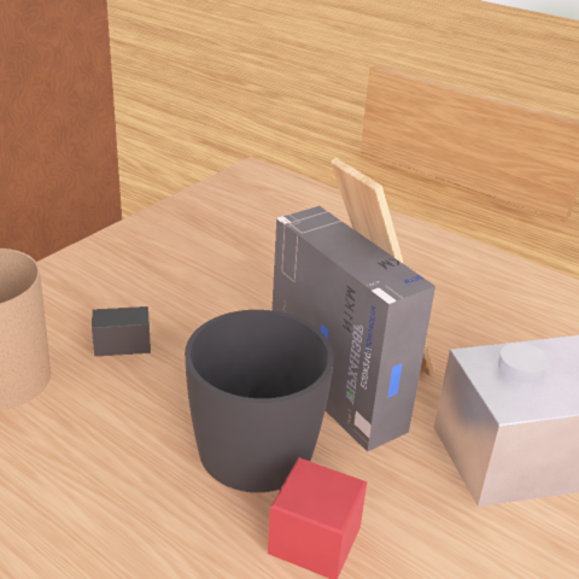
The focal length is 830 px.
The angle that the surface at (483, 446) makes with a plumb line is 0 degrees.
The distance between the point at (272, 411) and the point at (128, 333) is 175 mm.
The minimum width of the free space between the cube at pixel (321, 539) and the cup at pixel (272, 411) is 9 mm.
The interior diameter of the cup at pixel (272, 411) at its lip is 80 mm.
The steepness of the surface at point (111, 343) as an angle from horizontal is 90 degrees.
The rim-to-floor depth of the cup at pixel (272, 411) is 70 mm.
